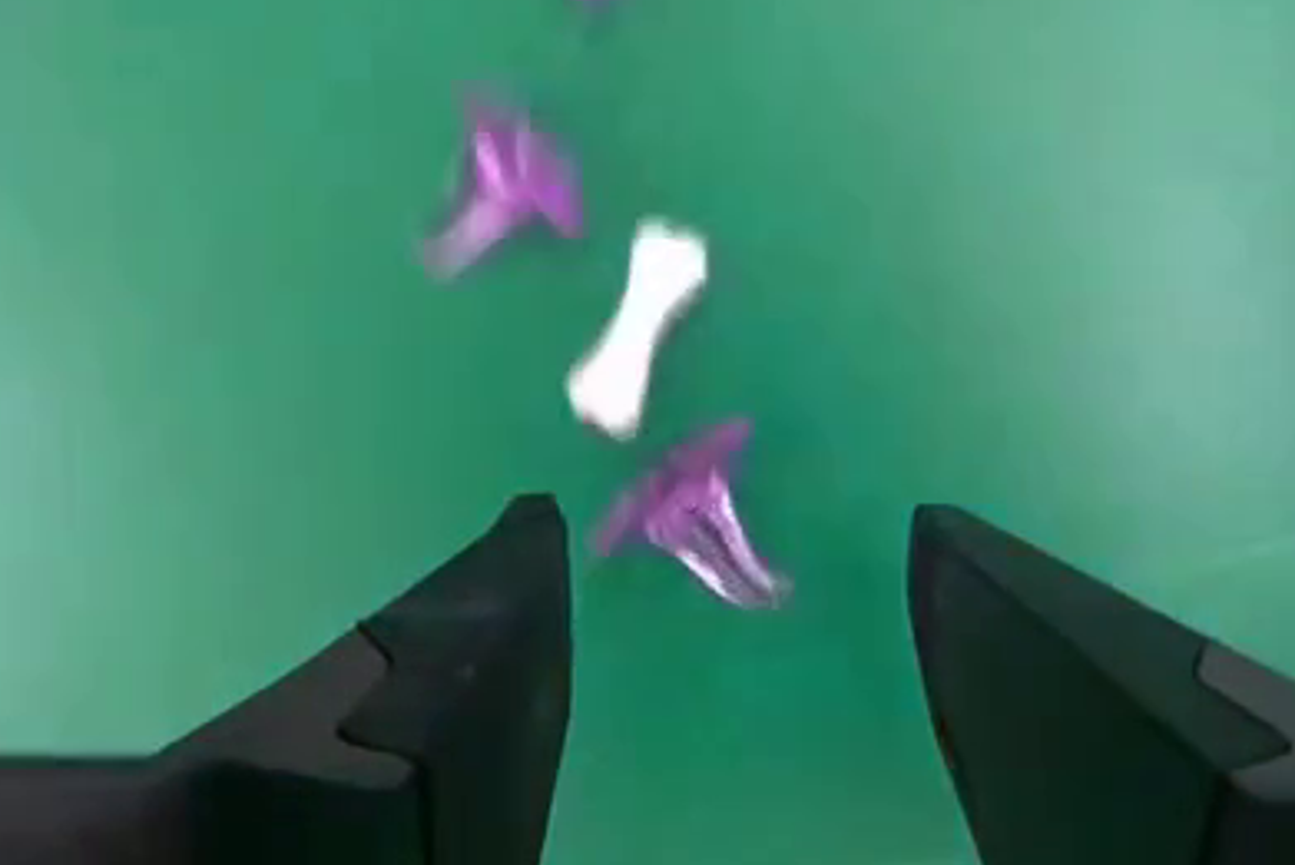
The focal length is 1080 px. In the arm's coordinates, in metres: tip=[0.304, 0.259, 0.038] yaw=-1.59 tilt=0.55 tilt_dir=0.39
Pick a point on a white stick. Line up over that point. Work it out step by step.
White stick: at (637, 326)
Where the gripper would land: (771, 540)
Offset right in the picture ≈ -0.016 m
Offset up in the picture ≈ 0.027 m
Picture right, in the arm's axes = (cos(yaw), sin(yaw)) = (cos(-1.59), sin(-1.59)) = (-0.019, -1.000)
Picture up, in the arm's axes = (-sin(yaw), cos(yaw)) = (1.000, -0.019)
Move = offset right · picture right + offset up · picture up = -0.016 · (-0.019, -1.000) + 0.027 · (1.000, -0.019) = (0.027, 0.015) m
Goal = tip + move = (0.304, 0.259) + (0.027, 0.015) = (0.331, 0.274) m
Length of the move = √(0.027² + 0.015²) = 0.031 m
Already lined up (within 0.02 m)? 0.031 ≥ 0.02, so no
